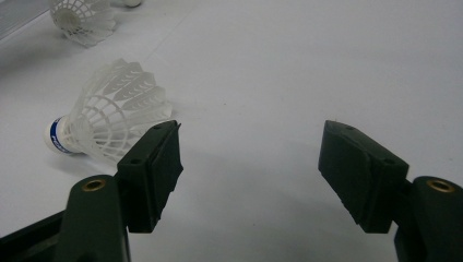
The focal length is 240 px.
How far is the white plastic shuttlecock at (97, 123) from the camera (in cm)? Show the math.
Real size ~ 7.6 cm
Opposite edges: (64, 153), (153, 76)
Size in pixels = sqrt((153 - 64)**2 + (153 - 76)**2) = 118 px
Distance from the camera = focal length * real size / size in pixels = 240 * 7.6 / 118 = 15.5 cm
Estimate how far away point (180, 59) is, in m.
0.215
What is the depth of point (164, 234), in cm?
12.0
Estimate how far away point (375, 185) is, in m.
0.071
